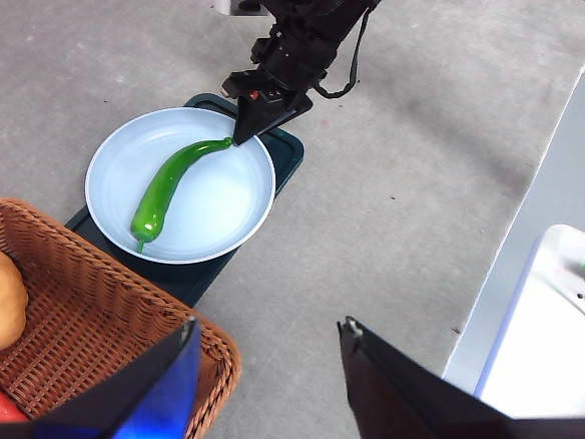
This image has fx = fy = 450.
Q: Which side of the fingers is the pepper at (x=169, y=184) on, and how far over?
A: 11 centimeters left
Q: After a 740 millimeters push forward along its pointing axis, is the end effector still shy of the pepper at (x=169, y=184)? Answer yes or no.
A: No
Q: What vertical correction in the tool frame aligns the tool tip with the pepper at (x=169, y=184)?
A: 4 centimeters down
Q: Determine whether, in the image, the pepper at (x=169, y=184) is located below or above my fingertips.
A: Above
